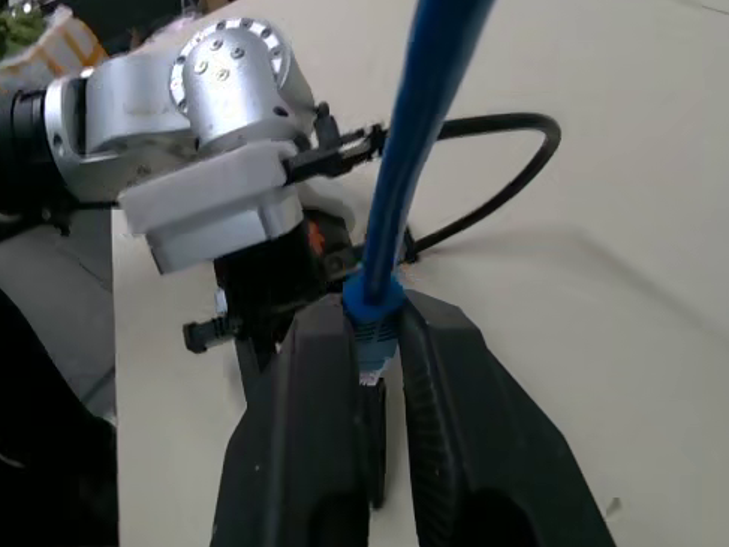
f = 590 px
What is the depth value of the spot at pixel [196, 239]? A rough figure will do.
about 167 millimetres

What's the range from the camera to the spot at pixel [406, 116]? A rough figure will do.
about 60 millimetres

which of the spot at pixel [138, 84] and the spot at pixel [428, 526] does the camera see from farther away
the spot at pixel [138, 84]

